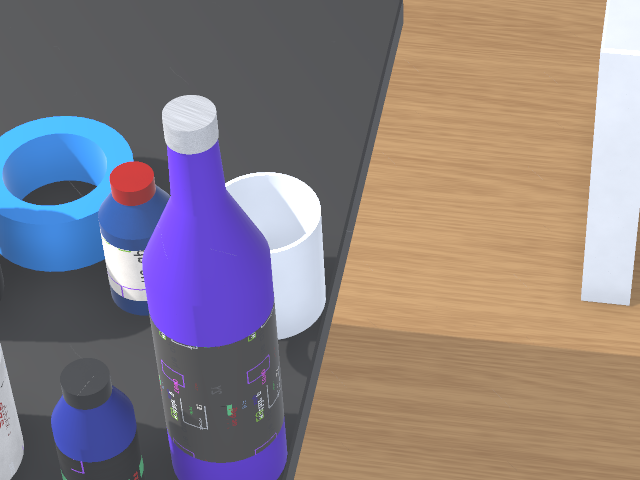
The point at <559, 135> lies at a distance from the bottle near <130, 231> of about 5 feet.
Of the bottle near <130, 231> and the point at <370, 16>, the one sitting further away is the point at <370, 16>.
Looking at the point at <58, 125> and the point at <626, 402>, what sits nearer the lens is the point at <58, 125>.
